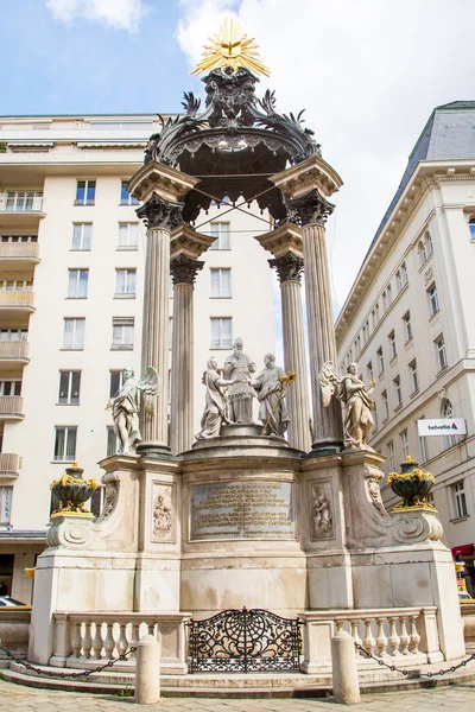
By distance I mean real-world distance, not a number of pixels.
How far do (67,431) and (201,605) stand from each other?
2571 centimetres

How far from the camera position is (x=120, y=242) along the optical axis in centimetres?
4303

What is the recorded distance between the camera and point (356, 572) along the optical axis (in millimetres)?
14195

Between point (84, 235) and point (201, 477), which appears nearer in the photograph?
point (201, 477)

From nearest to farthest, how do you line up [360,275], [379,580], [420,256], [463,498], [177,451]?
[379,580] → [177,451] → [463,498] → [420,256] → [360,275]

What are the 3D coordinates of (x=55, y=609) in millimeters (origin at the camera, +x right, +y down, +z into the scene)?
(-3370, 4687, 12430)

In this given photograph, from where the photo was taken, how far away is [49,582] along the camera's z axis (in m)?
12.8

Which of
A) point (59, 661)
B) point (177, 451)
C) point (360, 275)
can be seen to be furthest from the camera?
point (360, 275)

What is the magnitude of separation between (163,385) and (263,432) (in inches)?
112

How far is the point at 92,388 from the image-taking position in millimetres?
39281

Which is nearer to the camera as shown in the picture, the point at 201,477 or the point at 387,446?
the point at 201,477

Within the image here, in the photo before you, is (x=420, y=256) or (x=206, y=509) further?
(x=420, y=256)

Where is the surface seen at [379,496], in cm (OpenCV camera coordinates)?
(322, 319, 1526)

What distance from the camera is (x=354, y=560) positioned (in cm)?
1430

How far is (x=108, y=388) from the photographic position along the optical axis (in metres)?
39.5

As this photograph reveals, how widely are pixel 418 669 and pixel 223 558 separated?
17.4 feet

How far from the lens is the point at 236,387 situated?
60.8ft

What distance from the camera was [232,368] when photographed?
19.0m

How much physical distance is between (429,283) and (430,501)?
13.0 m

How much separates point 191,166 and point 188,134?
258 centimetres

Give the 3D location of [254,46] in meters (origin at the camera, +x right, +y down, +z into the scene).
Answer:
(0.58, -10.34, 22.48)

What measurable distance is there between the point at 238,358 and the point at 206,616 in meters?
7.31

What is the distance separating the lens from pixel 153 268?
18156 mm
